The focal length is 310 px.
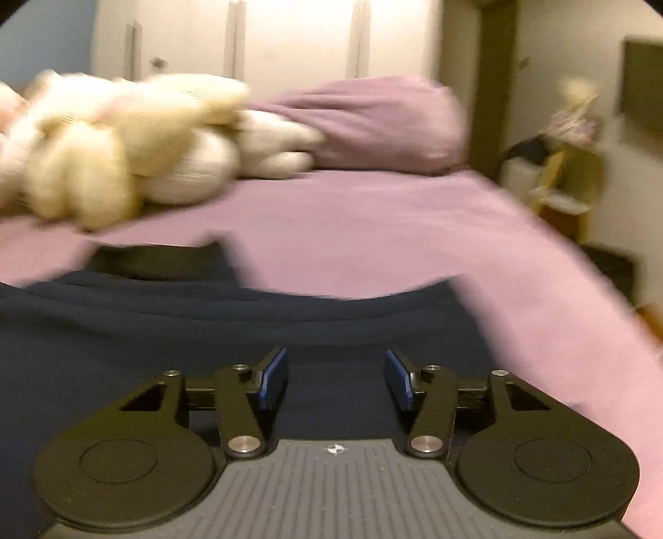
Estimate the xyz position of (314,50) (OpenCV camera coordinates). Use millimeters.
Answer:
(-148, -1443, 1533)

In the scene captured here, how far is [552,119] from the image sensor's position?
165.9 centimetres

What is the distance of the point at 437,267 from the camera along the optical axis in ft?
1.050

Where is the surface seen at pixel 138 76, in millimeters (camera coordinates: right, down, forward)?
(-1410, -1445, 1469)

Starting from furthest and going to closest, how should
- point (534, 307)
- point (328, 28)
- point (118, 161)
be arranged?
point (328, 28) > point (118, 161) > point (534, 307)

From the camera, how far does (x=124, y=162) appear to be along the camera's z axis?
38.9cm

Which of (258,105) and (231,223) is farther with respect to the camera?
(258,105)

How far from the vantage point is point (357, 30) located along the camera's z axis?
1.456 meters

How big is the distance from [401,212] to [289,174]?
0.843ft

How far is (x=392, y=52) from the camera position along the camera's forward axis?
153.7 centimetres

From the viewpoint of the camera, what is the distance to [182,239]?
1.181 feet

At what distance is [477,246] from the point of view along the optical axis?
0.367 metres

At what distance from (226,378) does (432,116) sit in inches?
28.26

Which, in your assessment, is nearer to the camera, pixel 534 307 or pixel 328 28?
pixel 534 307

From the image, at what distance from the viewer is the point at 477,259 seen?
338 millimetres

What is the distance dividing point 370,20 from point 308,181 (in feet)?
5.551

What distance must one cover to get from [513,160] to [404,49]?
106.3 cm

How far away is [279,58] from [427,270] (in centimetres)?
192.4

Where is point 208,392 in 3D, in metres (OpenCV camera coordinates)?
(-0.040, 0.034, 0.085)

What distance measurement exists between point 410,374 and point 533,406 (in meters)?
0.042

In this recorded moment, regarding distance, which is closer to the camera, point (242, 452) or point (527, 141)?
point (242, 452)

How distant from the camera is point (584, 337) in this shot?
0.743ft

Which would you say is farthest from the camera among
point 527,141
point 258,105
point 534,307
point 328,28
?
point 527,141
